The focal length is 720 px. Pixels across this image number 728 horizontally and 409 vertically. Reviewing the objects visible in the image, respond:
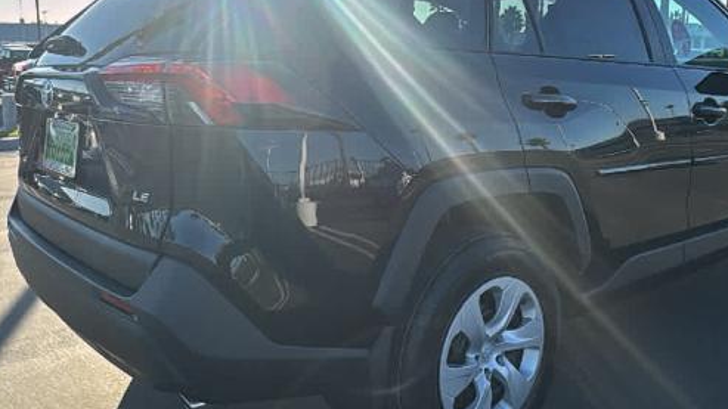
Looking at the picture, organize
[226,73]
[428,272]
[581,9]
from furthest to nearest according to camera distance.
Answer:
[581,9], [428,272], [226,73]

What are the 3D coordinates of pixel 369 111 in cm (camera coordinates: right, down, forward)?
(1, -27, 210)

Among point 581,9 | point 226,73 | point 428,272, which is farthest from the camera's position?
point 581,9

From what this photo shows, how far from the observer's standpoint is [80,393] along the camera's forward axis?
9.99 ft

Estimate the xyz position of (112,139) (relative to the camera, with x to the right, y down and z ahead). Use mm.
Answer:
(-778, -202, 2184)

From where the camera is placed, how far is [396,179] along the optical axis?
2154 millimetres

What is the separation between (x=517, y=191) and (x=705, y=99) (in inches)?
58.2

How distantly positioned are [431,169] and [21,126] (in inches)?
68.7

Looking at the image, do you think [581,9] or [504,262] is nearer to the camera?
[504,262]

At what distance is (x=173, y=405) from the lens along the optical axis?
2963mm

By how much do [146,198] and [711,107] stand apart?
2.68m

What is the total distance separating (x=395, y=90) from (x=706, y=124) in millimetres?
1940

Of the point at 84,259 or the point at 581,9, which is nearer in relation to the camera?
the point at 84,259

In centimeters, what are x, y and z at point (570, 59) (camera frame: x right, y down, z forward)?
(79, -56, 282)

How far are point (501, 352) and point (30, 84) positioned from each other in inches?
79.1

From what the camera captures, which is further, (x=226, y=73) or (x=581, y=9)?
(x=581, y=9)

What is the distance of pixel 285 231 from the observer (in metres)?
2.00

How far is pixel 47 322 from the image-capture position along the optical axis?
3.76m

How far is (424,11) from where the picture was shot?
2.38 metres

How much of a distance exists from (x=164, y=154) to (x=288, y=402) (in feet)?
4.77

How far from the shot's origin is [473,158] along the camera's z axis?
2.34 metres

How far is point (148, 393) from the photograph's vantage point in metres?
3.06

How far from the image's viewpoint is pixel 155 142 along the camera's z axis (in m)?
2.04
